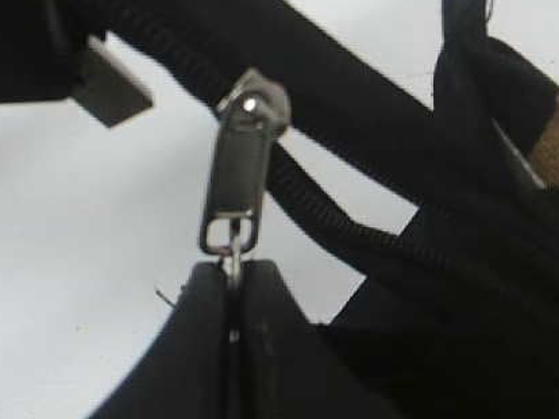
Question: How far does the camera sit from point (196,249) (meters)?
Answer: 0.339 m

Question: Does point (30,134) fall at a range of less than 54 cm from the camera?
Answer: yes

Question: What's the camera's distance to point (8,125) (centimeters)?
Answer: 40.7 cm

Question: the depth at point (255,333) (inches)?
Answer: 3.7 in

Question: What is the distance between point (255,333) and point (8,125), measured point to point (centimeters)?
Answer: 36.2 cm

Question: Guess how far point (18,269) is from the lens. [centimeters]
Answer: 36.5 cm

